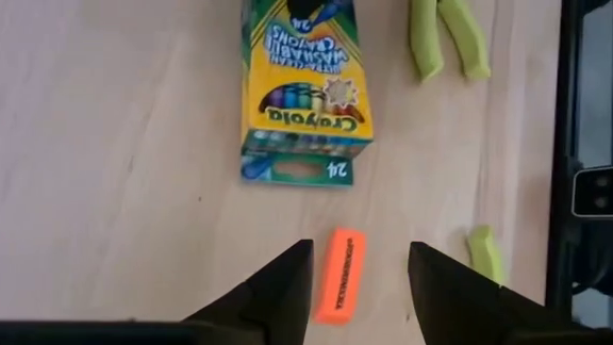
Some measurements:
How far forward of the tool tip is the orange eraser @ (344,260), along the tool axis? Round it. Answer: 9 cm.
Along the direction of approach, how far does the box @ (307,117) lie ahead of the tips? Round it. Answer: 10 cm.
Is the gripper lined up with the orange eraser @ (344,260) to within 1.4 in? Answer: No.
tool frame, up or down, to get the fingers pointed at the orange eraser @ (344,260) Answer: Down.
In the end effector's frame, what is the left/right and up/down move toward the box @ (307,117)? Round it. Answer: Left 2 cm and up 3 cm.
